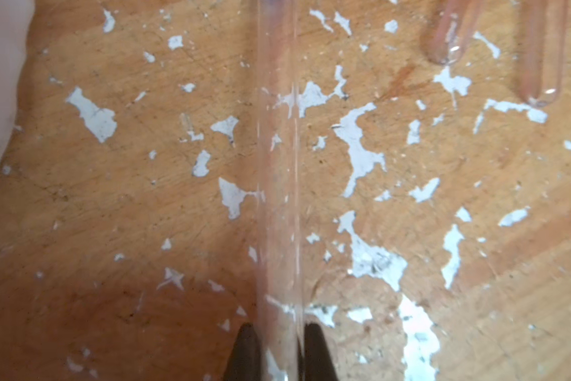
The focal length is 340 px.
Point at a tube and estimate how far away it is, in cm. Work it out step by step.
Pixel: (279, 325)
Opposite edges: (258, 193), (297, 193)
Size in the image = 297 - 258 = 39 px
Real size ≈ 1.4 cm
Depth = focal length · real size / size in the image = 340 · 1.4 / 39 = 12.2 cm
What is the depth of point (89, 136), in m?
0.113
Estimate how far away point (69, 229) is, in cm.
10.7
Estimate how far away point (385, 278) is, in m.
0.124
